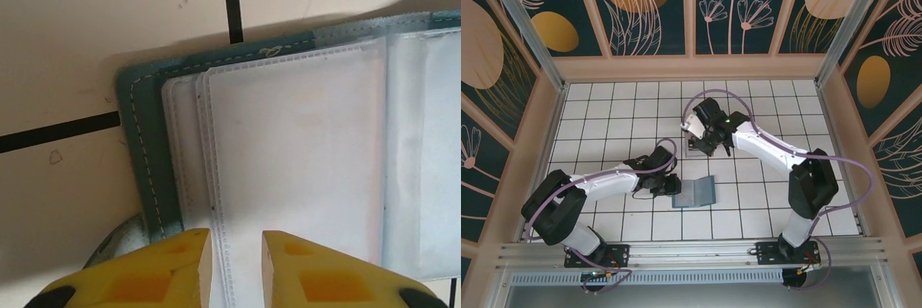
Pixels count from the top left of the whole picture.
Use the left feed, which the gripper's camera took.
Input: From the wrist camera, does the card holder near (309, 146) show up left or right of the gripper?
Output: right
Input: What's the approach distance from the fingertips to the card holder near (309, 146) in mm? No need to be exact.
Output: 27
